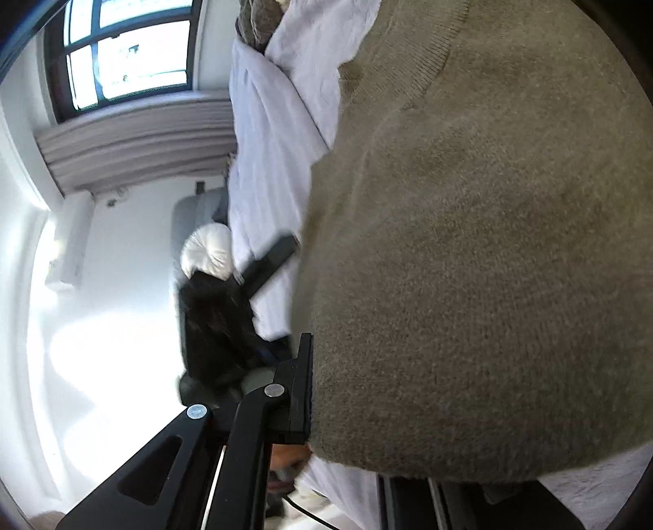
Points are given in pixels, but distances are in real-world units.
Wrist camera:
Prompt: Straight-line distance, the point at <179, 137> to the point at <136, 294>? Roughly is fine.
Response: roughly 1.3 m

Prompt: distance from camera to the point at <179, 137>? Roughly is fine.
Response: roughly 1.5 m

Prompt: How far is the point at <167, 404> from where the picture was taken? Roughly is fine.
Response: roughly 1.5 m

